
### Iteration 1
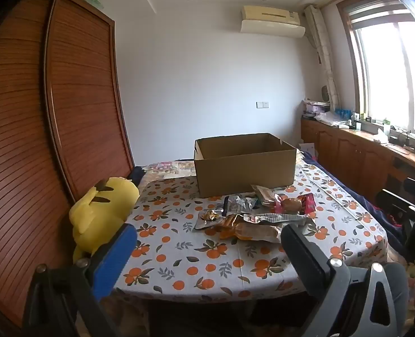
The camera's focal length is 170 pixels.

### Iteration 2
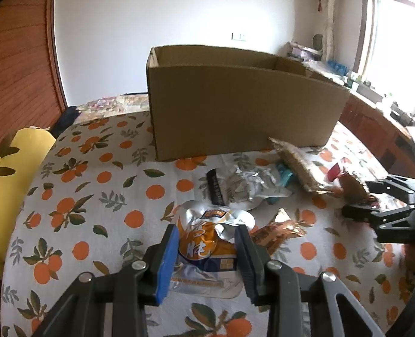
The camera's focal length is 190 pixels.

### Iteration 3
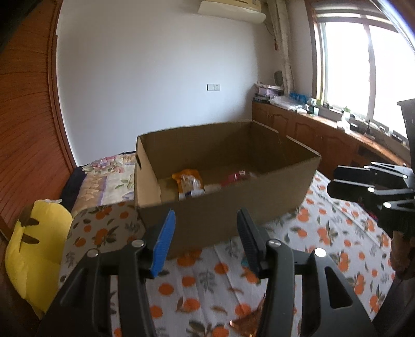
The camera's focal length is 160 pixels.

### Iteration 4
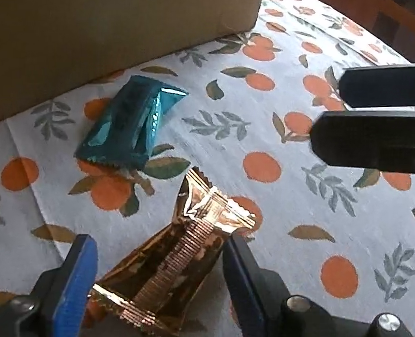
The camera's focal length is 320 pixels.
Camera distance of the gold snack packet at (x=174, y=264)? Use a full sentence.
The photo places the gold snack packet at (x=174, y=264) at a depth of 110 millimetres.
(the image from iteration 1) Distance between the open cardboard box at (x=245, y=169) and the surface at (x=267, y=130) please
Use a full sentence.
A straight line from the open cardboard box at (x=245, y=169) to the surface at (x=267, y=130) would be 1962 millimetres long.
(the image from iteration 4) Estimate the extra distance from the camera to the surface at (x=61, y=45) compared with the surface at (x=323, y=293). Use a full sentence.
The range offset of the surface at (x=61, y=45) beyond the surface at (x=323, y=293) is 22 millimetres.
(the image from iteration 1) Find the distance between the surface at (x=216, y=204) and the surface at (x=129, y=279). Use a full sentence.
The Euclidean distance from the surface at (x=216, y=204) to the surface at (x=129, y=279) measures 301 millimetres.
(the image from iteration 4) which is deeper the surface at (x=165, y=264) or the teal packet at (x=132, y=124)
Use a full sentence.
As for the surface at (x=165, y=264) and the teal packet at (x=132, y=124), the farther away is the teal packet at (x=132, y=124).
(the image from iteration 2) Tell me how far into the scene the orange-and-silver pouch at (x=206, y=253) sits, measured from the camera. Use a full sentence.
Seen from the camera, the orange-and-silver pouch at (x=206, y=253) lies at a depth of 104 millimetres.
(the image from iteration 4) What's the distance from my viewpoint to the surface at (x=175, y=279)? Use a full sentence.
The distance between the lens and the surface at (x=175, y=279) is 109 millimetres.
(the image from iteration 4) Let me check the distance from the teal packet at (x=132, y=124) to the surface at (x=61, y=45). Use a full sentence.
The distance from the teal packet at (x=132, y=124) to the surface at (x=61, y=45) is 60 millimetres.
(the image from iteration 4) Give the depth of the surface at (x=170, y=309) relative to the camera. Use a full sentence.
The surface at (x=170, y=309) is at a depth of 105 millimetres.
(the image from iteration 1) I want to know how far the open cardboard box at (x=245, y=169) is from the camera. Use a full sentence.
Seen from the camera, the open cardboard box at (x=245, y=169) lies at a depth of 475 millimetres.
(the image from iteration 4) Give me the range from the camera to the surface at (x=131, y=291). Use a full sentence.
Looking through the camera, the surface at (x=131, y=291) is about 104 millimetres away.
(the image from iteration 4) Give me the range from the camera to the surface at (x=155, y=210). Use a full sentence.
The depth of the surface at (x=155, y=210) is 138 millimetres.
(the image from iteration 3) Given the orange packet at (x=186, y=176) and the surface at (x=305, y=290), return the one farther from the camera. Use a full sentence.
When the orange packet at (x=186, y=176) and the surface at (x=305, y=290) are compared by camera distance, the farther is the orange packet at (x=186, y=176).
